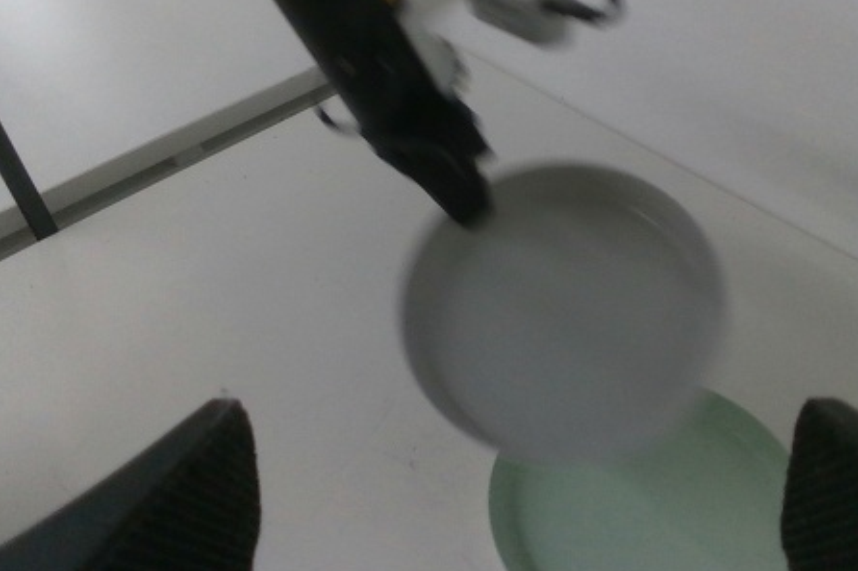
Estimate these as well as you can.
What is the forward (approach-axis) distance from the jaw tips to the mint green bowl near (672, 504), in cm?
32.7 centimetres more.
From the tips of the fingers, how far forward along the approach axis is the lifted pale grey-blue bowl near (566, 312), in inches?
Still 11.6 inches.
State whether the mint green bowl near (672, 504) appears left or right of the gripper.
I'd say right.
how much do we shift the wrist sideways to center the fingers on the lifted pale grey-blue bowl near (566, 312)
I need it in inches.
1.4 inches right, roughly.
